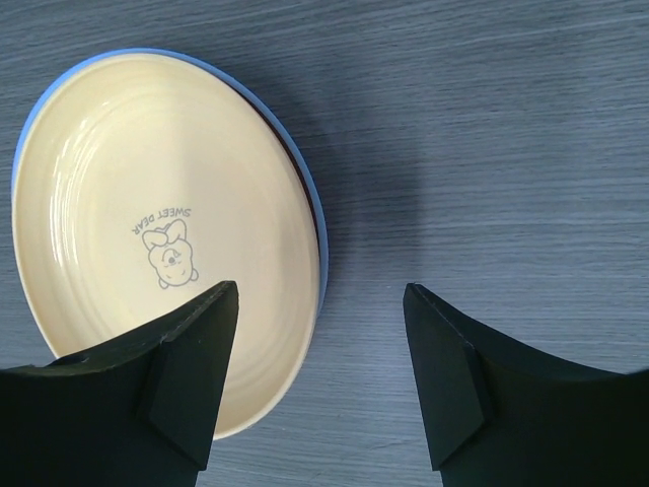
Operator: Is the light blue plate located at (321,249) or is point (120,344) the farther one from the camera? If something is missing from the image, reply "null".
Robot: the light blue plate located at (321,249)
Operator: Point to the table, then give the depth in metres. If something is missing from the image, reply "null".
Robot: (487,122), 0.19 m
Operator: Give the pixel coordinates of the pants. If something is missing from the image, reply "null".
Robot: null
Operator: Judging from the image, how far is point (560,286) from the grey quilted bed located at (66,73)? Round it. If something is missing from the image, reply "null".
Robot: null
